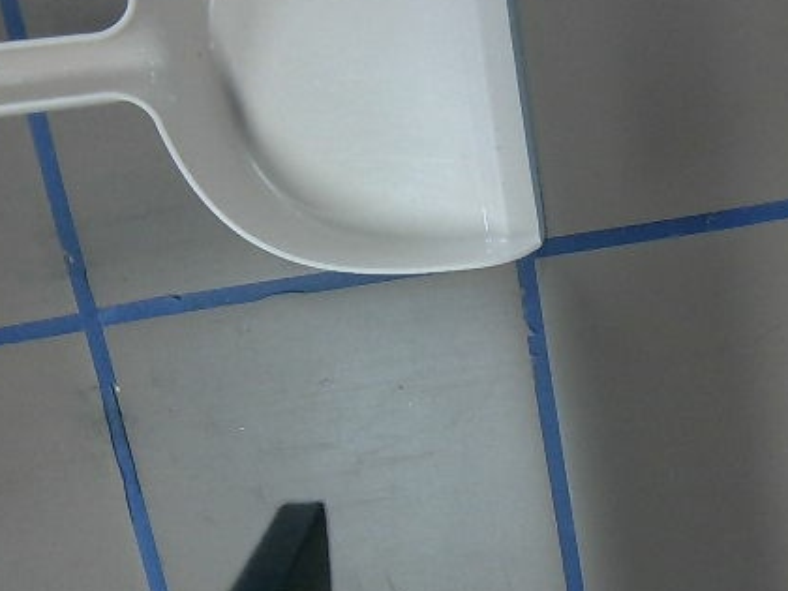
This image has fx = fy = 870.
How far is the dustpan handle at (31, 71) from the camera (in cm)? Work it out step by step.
Actual size ≈ 2.9 cm
Edge pixels: (28, 43), (36, 111)
Size in the image = √((36 - 28)² + (111 - 43)²) = 68 px
Depth = focal length × actual size / size in the image = 870 × 2.9 / 68 = 37.1 cm
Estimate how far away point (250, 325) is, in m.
0.47
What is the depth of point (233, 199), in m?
0.43
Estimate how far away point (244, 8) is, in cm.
44.3
